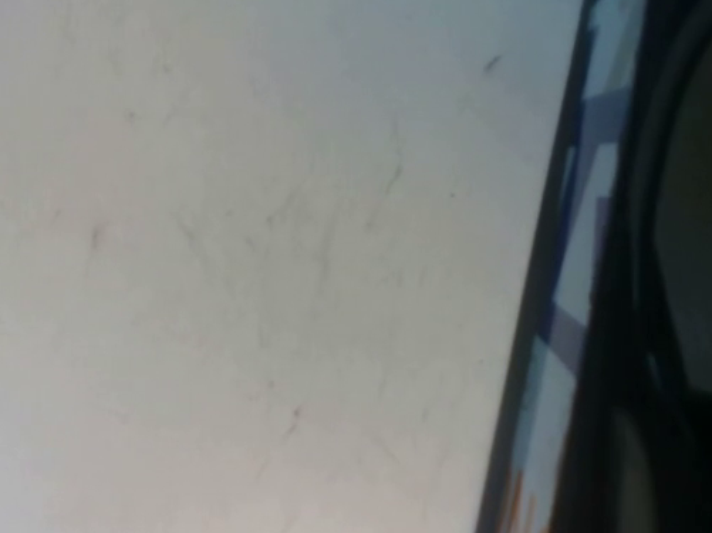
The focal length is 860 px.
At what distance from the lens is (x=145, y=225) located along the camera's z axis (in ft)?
0.53

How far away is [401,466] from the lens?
164 mm

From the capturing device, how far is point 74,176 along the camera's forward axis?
0.16 m

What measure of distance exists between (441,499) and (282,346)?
0.04 metres

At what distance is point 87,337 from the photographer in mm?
163

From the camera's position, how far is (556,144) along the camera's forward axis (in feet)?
0.52

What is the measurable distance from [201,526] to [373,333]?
0.05 m

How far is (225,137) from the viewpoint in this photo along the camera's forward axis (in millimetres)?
162

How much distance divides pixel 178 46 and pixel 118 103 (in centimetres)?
1.5

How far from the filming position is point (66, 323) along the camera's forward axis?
0.534 ft

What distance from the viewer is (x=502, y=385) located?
16.0cm

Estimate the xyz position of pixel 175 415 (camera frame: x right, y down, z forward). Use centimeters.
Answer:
(-3.4, 2.8, 16.4)

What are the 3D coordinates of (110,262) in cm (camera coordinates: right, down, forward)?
(-4.6, -0.1, 16.2)

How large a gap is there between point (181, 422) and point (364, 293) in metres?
0.04

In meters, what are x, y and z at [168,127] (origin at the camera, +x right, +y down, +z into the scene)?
(-0.035, -0.026, 0.162)

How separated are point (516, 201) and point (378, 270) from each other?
0.094ft

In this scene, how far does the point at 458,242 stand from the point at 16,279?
0.270ft

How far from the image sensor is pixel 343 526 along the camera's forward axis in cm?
16.6
